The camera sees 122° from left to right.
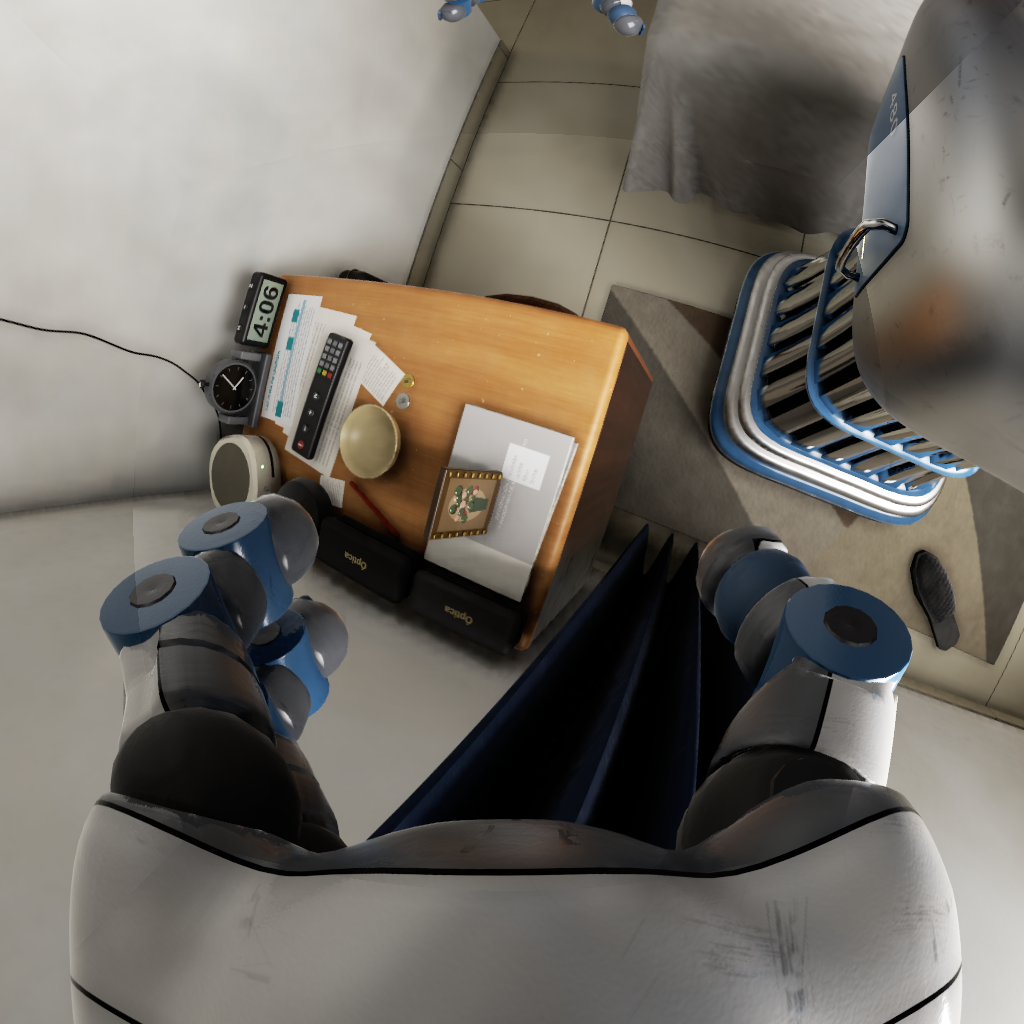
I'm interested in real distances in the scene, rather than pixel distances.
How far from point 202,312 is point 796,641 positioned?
929 millimetres

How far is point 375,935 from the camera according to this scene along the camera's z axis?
0.023 metres

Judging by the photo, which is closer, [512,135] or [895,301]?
[895,301]

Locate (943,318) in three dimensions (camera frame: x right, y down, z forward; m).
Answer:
(0.222, -0.100, 0.163)

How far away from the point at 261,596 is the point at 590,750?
9.47 inches

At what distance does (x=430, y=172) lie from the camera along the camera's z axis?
3.406 feet

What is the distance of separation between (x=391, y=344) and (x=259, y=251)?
0.423 m

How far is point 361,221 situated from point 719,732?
3.769ft

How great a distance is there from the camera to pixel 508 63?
1.031 meters

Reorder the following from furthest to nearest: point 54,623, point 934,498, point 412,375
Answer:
point 934,498
point 412,375
point 54,623

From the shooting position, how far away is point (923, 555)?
2.624 feet

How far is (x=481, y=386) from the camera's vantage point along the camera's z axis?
1.881ft

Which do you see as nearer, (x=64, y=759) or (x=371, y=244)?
(x=64, y=759)

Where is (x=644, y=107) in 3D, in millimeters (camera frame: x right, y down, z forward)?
(226, -691, 598)

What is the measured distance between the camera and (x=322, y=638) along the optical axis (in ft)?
0.357

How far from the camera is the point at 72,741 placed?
0.230 metres

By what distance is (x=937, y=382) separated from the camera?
19.9 cm

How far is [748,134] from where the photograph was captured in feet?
1.851

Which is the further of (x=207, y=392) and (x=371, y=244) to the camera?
(x=371, y=244)

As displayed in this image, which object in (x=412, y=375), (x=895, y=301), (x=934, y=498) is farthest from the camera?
(x=934, y=498)

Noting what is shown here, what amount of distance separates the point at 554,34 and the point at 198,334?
1.376m

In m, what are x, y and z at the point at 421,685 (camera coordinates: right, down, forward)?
(-0.097, 0.186, 0.489)

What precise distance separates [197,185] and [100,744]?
2.645ft
